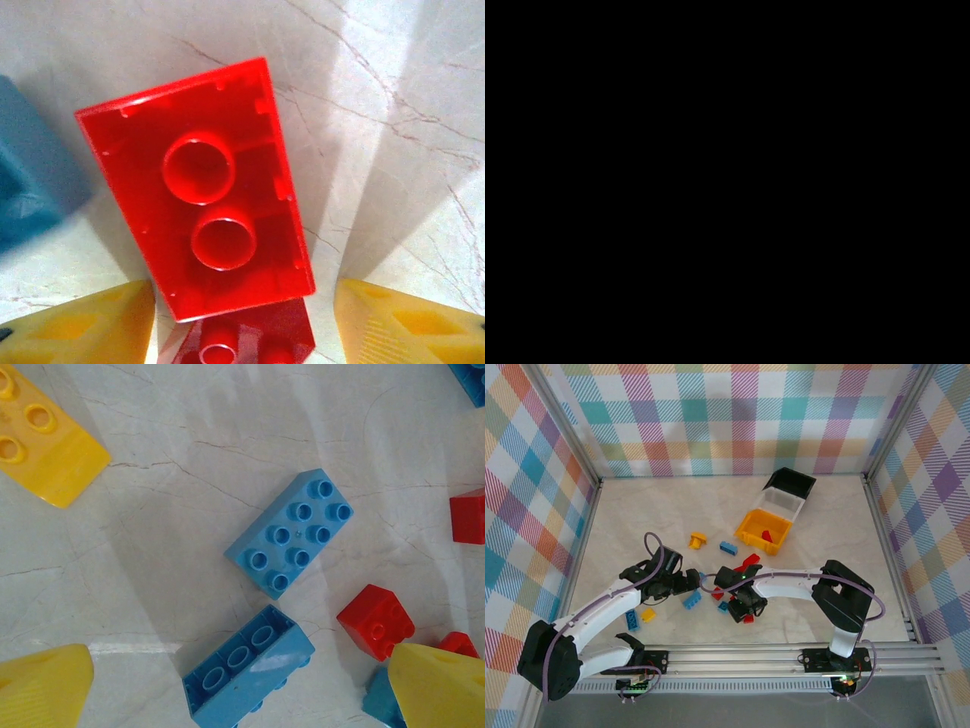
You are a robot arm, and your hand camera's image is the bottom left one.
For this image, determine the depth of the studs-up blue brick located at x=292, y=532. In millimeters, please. That's 148 millimeters.
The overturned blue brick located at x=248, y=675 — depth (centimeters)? 13 centimeters or so.
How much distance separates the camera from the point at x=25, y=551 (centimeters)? Roughly 13 centimeters.
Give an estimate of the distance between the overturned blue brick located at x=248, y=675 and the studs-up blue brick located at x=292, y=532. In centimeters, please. Approximately 7 centimeters.
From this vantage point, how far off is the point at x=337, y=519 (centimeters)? Looks like 15 centimeters.
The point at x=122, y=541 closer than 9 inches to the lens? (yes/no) Yes
